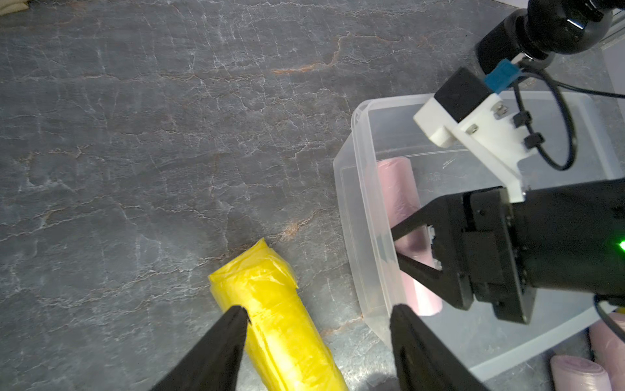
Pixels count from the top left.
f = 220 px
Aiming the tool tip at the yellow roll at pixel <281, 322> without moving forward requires 1.0 inches left and 2.6 inches down.
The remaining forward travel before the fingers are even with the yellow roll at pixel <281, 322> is 1.7 inches.
